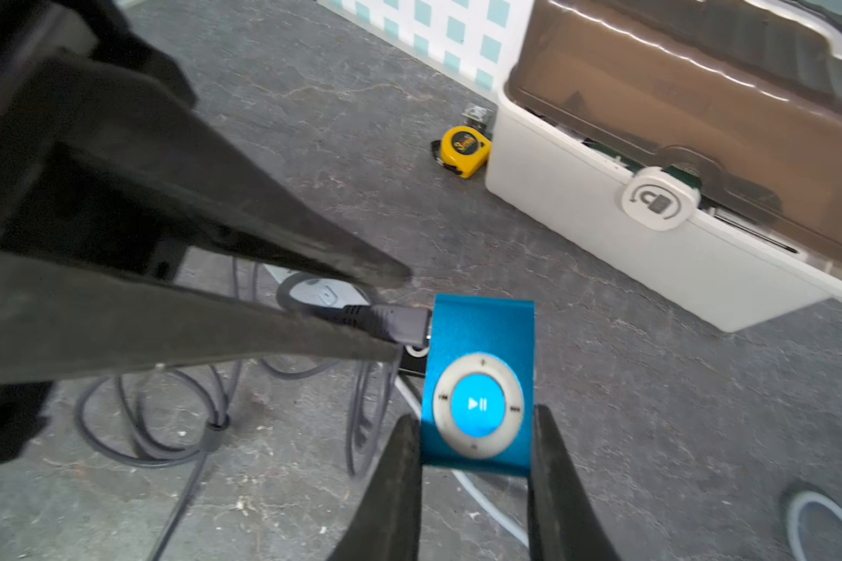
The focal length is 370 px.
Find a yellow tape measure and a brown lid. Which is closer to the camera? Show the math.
Yellow tape measure: pixel (463, 148), depth ~ 44.1 cm
Brown lid: pixel (829, 130), depth ~ 22.5 cm
Comparison: 22.5 < 44.1
Closer to the camera: brown lid
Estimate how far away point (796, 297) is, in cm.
30.2
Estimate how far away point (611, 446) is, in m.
0.324
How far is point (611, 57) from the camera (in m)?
0.263
